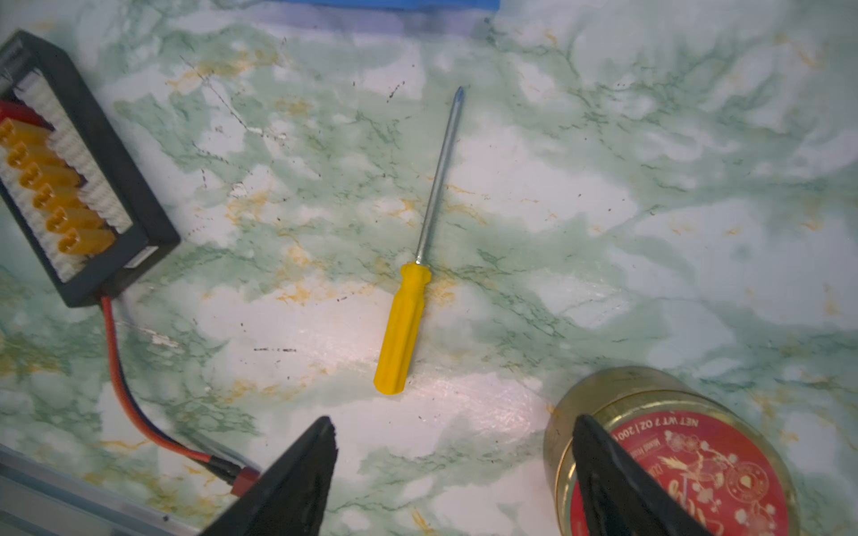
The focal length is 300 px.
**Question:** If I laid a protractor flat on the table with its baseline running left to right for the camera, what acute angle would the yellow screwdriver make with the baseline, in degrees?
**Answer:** 75°.

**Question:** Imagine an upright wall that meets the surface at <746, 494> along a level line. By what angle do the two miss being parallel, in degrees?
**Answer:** 89°.

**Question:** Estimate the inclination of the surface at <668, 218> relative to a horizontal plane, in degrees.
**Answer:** 0°.

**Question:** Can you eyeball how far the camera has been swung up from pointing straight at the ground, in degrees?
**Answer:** 9°.

